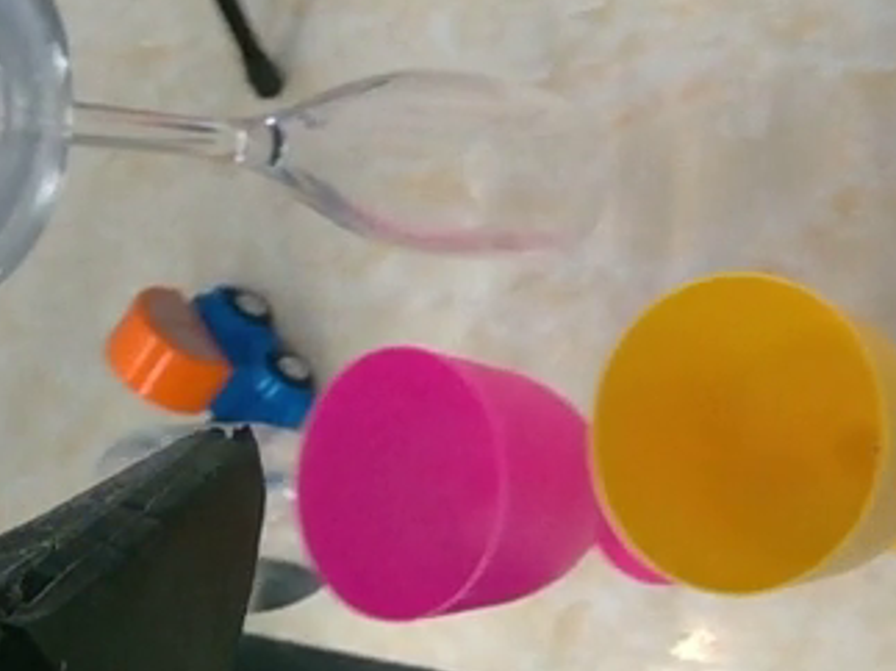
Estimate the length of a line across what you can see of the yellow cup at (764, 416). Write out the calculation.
Actual size ≈ 7.9 cm
Edge pixels: (764, 275), (764, 589)
Size in pixels = 589 - 275 = 314 px
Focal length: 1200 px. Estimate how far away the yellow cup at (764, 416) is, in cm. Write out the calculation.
Distance = focal length × actual size / size in pixels = 1200 × 7.9 / 314 = 30.2 cm
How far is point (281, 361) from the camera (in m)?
0.606
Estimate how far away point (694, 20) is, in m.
0.527
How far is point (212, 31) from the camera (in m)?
0.701
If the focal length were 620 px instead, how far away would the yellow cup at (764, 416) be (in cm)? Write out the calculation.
Distance = focal length × actual size / size in pixels = 620 × 7.9 / 314 = 15.6 cm
